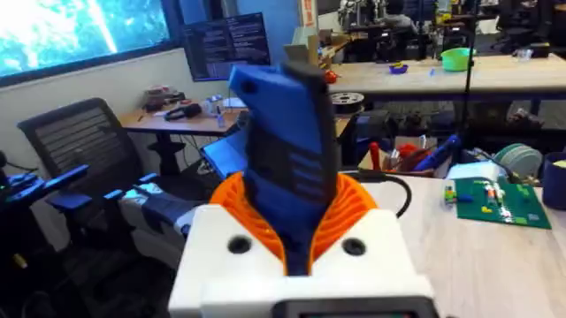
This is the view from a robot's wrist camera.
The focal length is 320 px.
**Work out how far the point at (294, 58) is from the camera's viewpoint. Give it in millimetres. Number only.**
2314

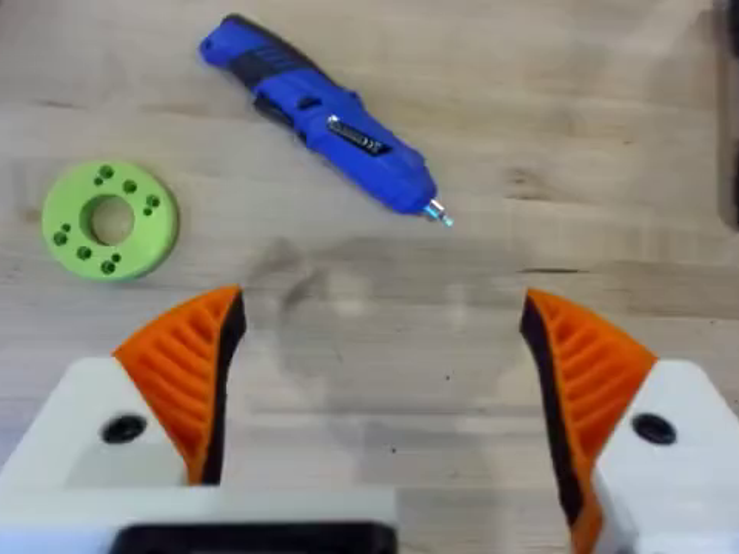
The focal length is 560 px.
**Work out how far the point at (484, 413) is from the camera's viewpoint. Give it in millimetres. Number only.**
456

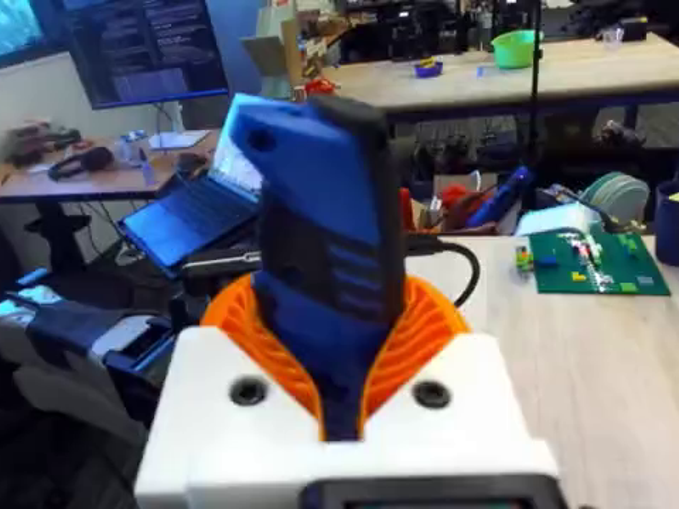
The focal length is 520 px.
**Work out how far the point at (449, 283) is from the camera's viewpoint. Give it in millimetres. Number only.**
768

